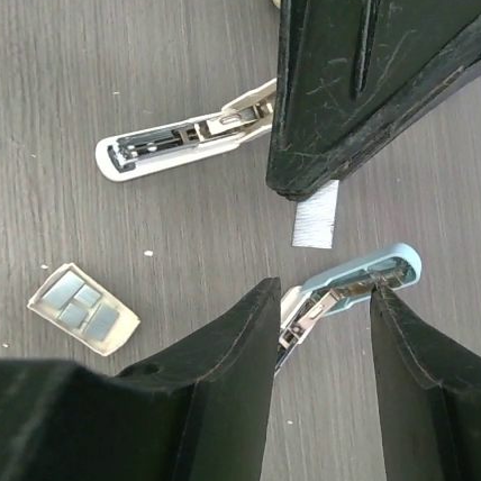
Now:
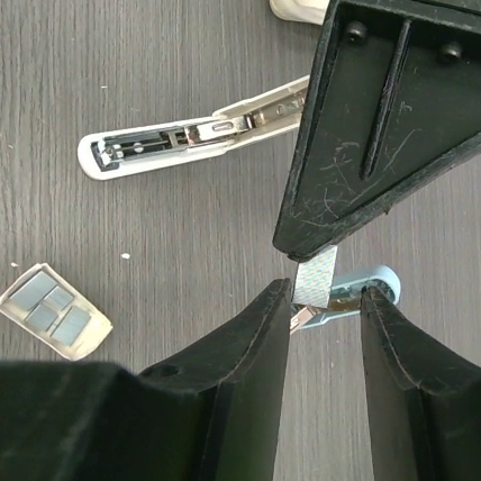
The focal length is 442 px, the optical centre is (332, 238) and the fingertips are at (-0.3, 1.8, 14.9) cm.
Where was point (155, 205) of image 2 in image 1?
[174, 202]
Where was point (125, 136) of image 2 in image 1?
[138, 136]
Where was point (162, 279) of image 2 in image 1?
[185, 274]
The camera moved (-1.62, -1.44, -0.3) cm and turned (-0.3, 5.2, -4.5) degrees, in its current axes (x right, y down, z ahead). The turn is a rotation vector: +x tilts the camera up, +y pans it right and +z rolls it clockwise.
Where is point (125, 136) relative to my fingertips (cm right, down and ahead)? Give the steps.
Match in image 1: (138, 136)
Lens distortion: small
With the camera's turn undone = (138, 136) rotated by (0.3, -5.2, 4.5) degrees = (97, 112)
Shift in x = 97 - 125 = -28 px
Pixels from centre = 97 - 332 = -235 px
Depth = (focal length * move right - pixels from centre * move ahead) / shift = (442 * (-1.62) - (-235) * (-0.3)) / (-28) = (-716.04 - 70.5) / (-28) = -786.54 / (-28) = 28.1 cm
Right of the camera: about -13.3 cm
Down from the camera: about -6.6 cm
Offset = (right, down, depth) - fingertips = (-13.3, -6.6, 28.1) - (-0.3, 1.8, 14.9) = (-13.0, -8.4, 13.2) cm
Would closing now pinch that exact spot? no
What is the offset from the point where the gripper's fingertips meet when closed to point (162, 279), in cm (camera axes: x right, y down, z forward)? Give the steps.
Match in image 1: (185, 274)
Lens distortion: small
With the camera's turn undone = (185, 274) rotated by (0.3, -5.2, 4.5) degrees = (137, 259)
Shift in x = 137 - 162 = -25 px
Pixels from centre = 137 - 332 = -195 px
Depth = (focal length * move right - pixels from centre * move ahead) / shift = (442 * (-1.62) - (-195) * (-0.3)) / (-25) = (-716.04 - 58.5) / (-25) = -774.54 / (-25) = 31.0 cm
Right of the camera = (x - centre x) * depth / focal length = (162 - 332) * 31.0 / 442 = -11.9 cm
Down from the camera = (y - centre y) * depth / focal length = (279 - 238) * 31.0 / 442 = 2.9 cm
Offset = (right, down, depth) - fingertips = (-11.9, 2.9, 31.0) - (-0.3, 1.8, 14.9) = (-11.6, 1.1, 16.1) cm
Would closing now pinch that exact spot? no
